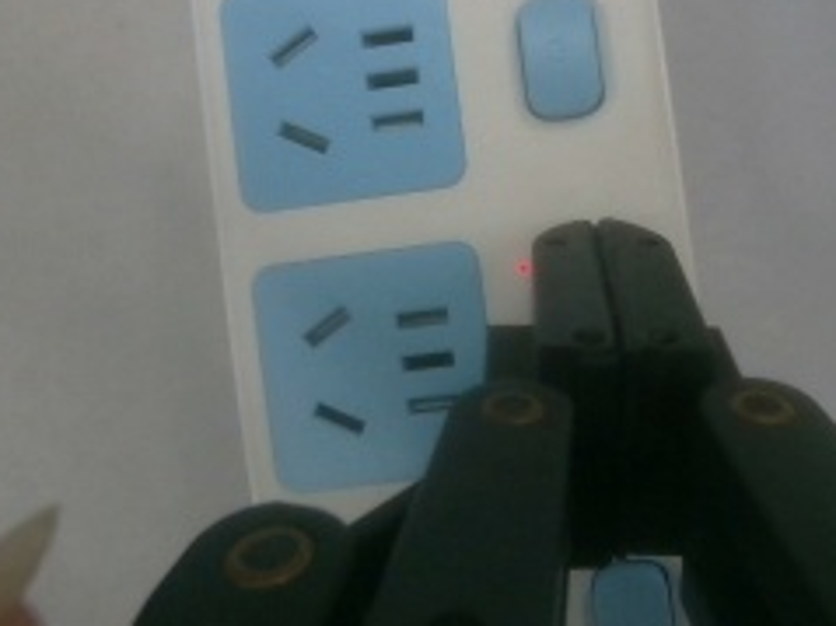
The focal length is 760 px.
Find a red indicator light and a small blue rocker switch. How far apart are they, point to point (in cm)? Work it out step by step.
Red indicator light: at (522, 267), depth ≈ 11.0 cm
Small blue rocker switch: at (564, 57), depth ≈ 11.0 cm
Gap in the image plane ≈ 3.1 cm
Depth gap = 11.0 − 11.0 = 0.0 cm
Distance = √(gap in the image plane² + depth gap²) = √(3.1² + 0.0²) = 3.1 cm
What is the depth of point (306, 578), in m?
0.055
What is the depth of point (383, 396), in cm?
11.1
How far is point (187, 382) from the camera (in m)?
0.142
